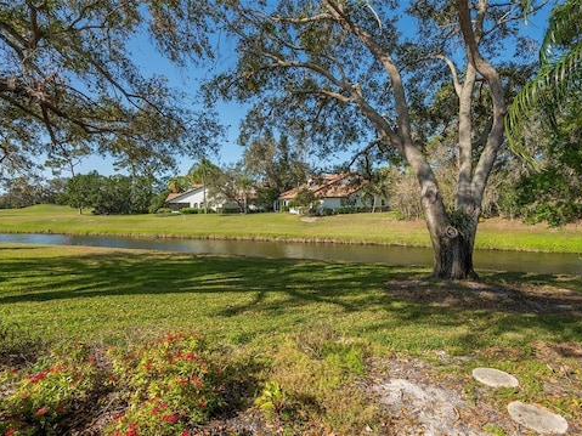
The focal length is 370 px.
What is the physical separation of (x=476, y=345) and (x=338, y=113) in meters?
7.19

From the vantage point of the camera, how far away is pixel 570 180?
6248 millimetres

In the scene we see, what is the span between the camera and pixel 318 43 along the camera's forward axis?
28.2 feet

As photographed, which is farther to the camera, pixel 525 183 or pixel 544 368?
pixel 525 183

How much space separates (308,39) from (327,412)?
802cm

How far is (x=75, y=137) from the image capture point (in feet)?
30.3

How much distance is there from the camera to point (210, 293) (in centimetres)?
713

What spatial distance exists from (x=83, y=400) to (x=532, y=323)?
17.3 ft

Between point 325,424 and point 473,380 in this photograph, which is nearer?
point 325,424

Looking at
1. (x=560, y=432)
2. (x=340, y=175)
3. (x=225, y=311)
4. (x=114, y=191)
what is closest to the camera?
(x=560, y=432)

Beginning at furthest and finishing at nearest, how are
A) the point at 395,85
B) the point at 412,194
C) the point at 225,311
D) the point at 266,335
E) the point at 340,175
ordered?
the point at 412,194
the point at 340,175
the point at 395,85
the point at 225,311
the point at 266,335

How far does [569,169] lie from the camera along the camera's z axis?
6.33 meters

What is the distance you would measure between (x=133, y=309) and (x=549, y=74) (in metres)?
6.06

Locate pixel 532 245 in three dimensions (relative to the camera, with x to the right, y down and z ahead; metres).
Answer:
(12.61, 1.46, 18.70)

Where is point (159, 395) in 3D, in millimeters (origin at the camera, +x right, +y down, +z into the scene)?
(-880, 1194, 2504)

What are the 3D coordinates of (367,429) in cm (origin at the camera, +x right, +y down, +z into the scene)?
(53, 145, 250)

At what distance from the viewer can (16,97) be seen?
814cm

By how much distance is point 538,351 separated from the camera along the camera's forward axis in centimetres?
391

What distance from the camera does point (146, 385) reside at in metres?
2.72

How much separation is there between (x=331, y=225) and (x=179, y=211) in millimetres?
28141

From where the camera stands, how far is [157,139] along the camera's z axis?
8.54m

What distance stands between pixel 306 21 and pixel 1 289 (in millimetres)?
8214

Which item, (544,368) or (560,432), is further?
(544,368)
